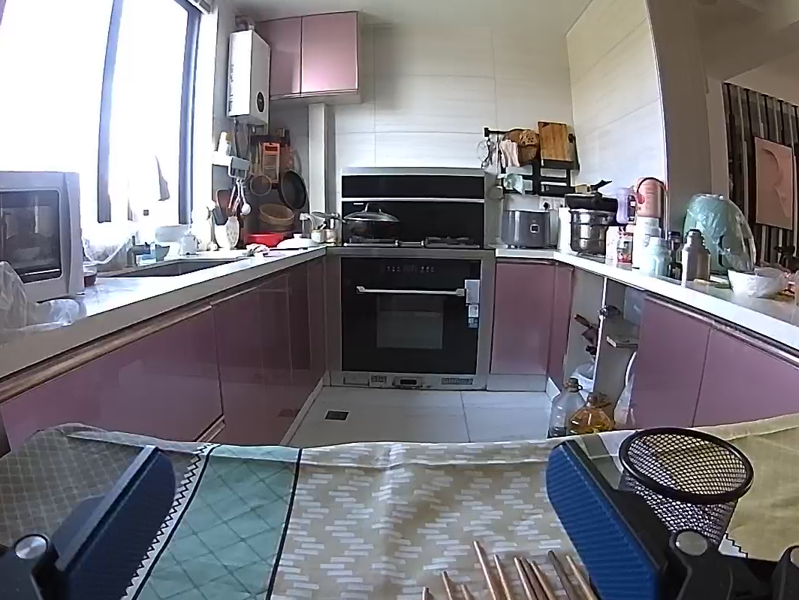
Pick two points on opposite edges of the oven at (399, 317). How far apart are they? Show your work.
Real span ~ 80.9 cm
Endpoints: (341, 314), (489, 322)
Span in pixels = sqrt((489 - 341)**2 + (322 - 314)**2) = 148 px
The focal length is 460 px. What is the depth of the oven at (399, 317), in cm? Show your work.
Depth = focal length * real span / span in pixels = 460 * 80.9 / 148 = 251.4 cm
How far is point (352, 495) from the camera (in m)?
0.356
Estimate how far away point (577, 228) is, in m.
2.088
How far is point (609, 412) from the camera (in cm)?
160.1
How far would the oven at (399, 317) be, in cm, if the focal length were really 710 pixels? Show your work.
Depth = focal length * real span / span in pixels = 710 * 80.9 / 148 = 388.1 cm
